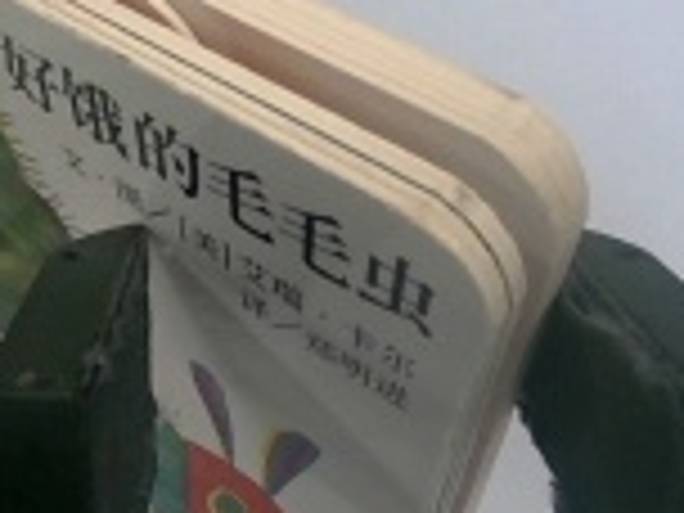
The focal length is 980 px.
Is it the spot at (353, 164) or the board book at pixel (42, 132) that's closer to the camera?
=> The spot at (353, 164)
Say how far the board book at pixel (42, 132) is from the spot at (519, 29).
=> 20.9 centimeters
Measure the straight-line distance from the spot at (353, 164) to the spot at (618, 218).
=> 18.0 centimeters
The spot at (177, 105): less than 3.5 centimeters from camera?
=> Nope
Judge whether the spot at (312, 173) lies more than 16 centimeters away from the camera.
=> Nope
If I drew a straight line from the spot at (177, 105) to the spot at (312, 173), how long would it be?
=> 1.3 centimeters
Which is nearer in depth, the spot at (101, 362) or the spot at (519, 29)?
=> The spot at (101, 362)
